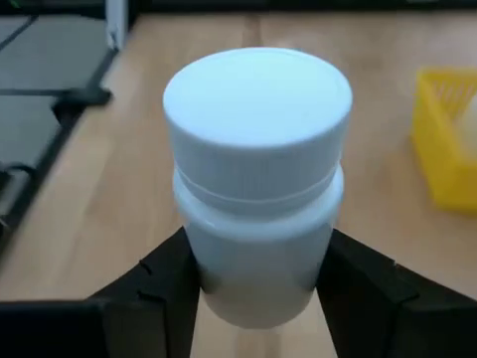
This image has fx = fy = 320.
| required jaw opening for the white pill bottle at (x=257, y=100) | 0.04m. |
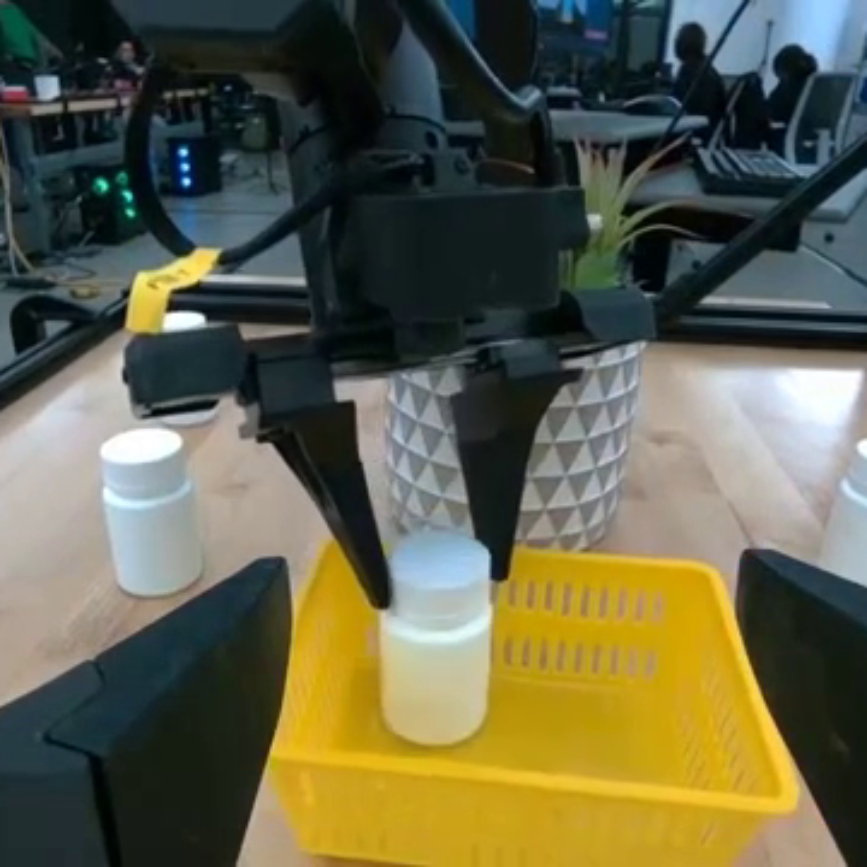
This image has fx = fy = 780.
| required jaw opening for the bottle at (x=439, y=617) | 0.04m. |
